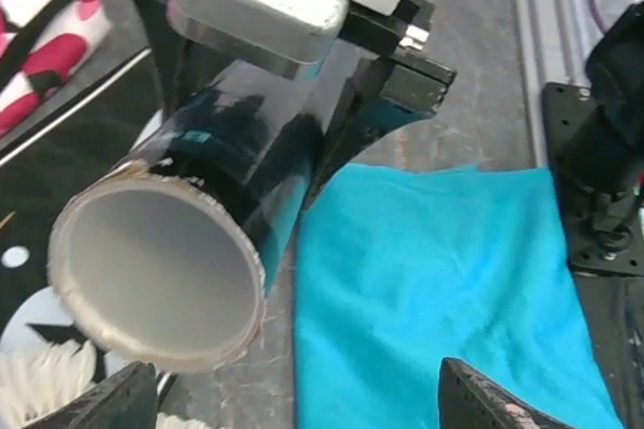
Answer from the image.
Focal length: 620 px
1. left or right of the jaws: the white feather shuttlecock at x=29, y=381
Left.
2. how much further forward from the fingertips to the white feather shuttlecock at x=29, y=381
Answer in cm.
10 cm.
